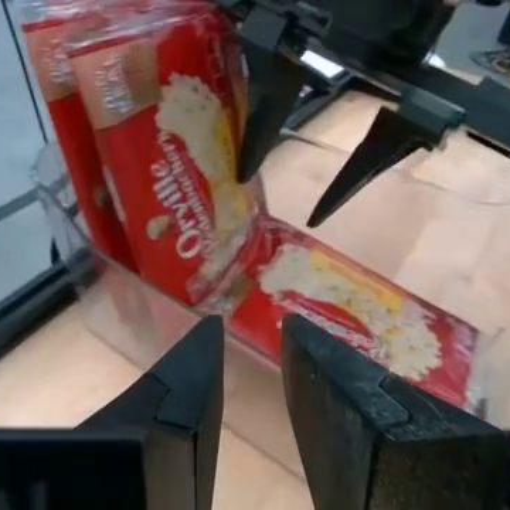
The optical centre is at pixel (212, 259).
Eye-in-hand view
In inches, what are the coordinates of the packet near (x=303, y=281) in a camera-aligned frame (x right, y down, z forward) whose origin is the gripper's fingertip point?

[1.8, -0.2, 6.8]

